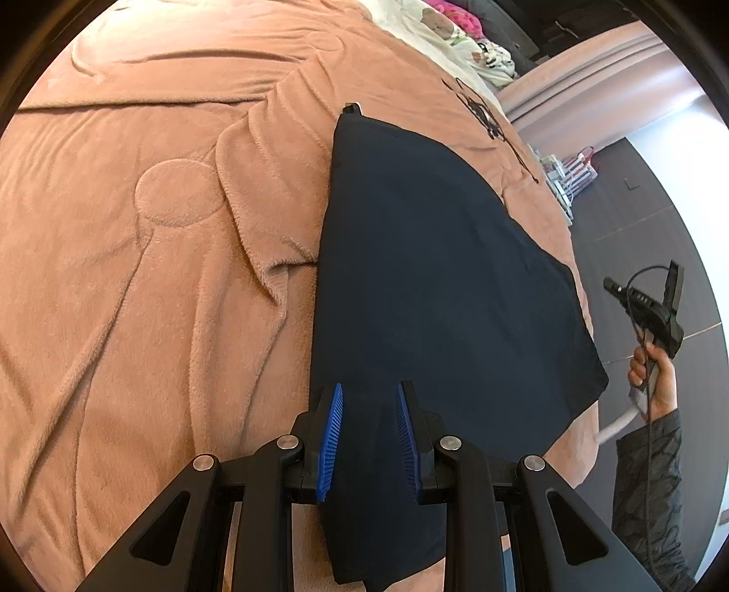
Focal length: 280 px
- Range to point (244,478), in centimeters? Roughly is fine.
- 6cm
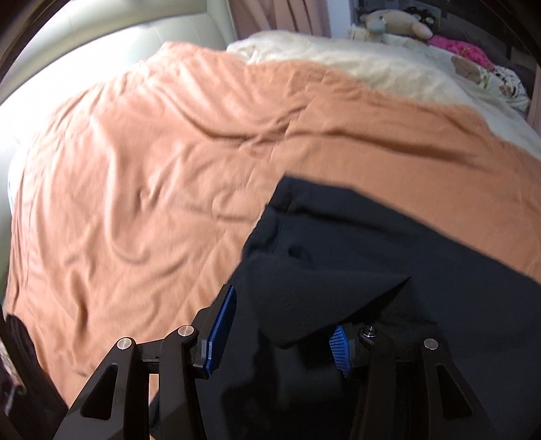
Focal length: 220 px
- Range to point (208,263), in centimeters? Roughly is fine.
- 20cm
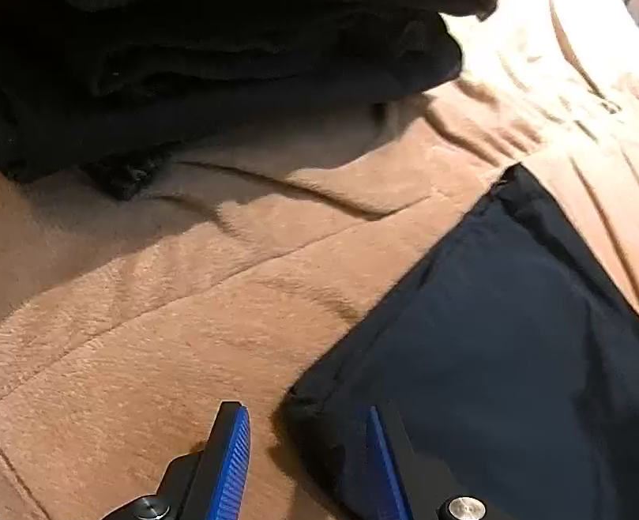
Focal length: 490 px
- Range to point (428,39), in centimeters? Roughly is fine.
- 26cm
